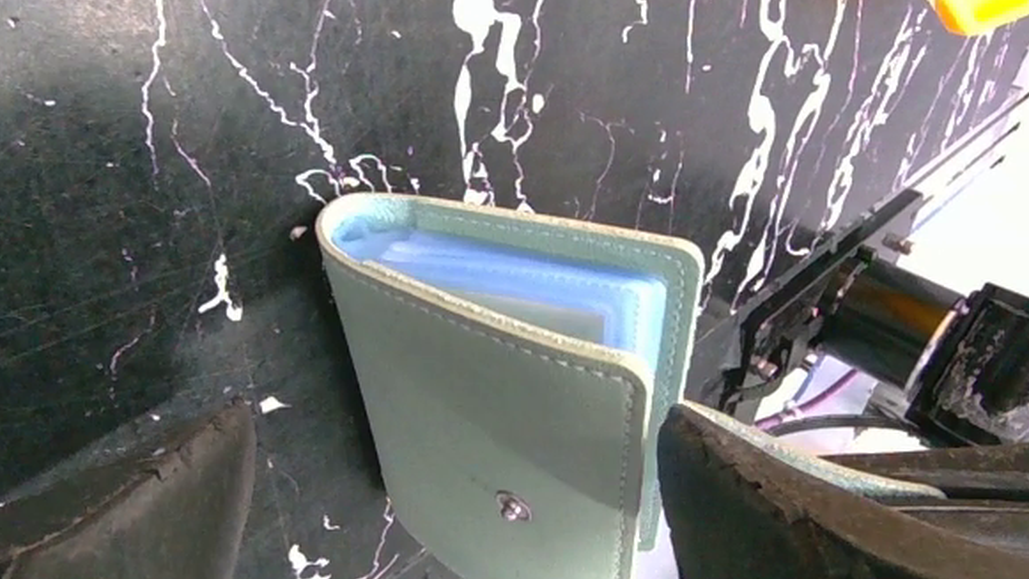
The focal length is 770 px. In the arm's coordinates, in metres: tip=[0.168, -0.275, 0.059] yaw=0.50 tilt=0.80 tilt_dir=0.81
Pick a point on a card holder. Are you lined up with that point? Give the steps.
Card holder: pixel (526, 395)
Spot straight below the gripper: (399, 367)
Error right in the image ≈ 0.006 m
Error up in the image ≈ 0.007 m (measured in the arm's xy plane; from this camera angle, the point appears below the landing spot)
Image right, in the arm's axes = (cos(yaw), sin(yaw)) = (cos(0.50), sin(0.50)) = (0.878, 0.479)
Image up, in the arm's axes = (-sin(yaw), cos(yaw)) = (-0.479, 0.878)
Move = error right * image right + error up * image up = 0.006 * (0.878, 0.479) + 0.007 * (-0.479, 0.878) = (0.002, 0.009) m
Goal = tip + move = (0.168, -0.275) + (0.002, 0.009) = (0.170, -0.266) m
Distance to move = sqrt(0.002^2 + 0.009^2) = 0.009 m
Lined up (within 0.02 m)? 0.009 < 0.02, so yes
